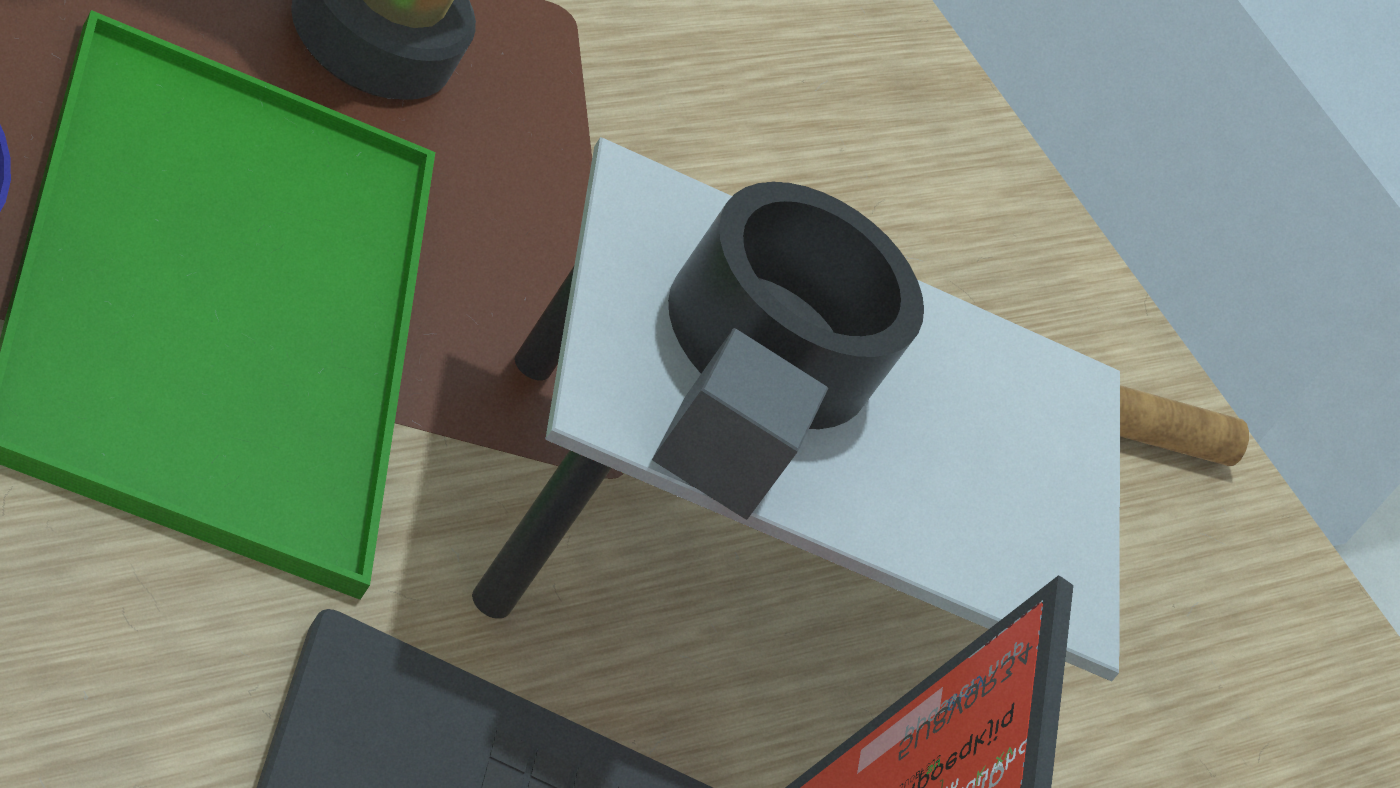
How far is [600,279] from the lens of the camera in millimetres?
1634

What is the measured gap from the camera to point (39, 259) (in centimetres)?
165.9

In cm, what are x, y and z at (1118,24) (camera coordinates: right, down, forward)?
(32.3, -28.5, 296.2)

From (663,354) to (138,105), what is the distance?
299 millimetres

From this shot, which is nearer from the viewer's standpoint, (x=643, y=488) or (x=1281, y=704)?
(x=643, y=488)

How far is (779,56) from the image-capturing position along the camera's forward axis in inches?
79.63

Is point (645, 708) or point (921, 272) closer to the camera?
point (645, 708)

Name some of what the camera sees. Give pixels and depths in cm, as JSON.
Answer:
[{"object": "block", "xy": [740, 424], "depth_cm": 154.8}]

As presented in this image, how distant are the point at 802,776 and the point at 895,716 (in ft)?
0.21

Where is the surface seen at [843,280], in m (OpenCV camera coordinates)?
(0.063, -0.049, 1.675)

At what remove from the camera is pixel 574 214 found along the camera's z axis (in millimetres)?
1855

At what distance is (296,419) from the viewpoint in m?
1.67

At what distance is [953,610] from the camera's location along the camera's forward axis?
63.32 inches

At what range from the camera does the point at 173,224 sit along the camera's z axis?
171.3 centimetres

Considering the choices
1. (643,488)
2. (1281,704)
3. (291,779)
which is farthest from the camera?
(1281,704)

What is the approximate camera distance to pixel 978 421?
66.60 inches

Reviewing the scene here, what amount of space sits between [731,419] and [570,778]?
0.17 meters

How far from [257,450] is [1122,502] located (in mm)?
480
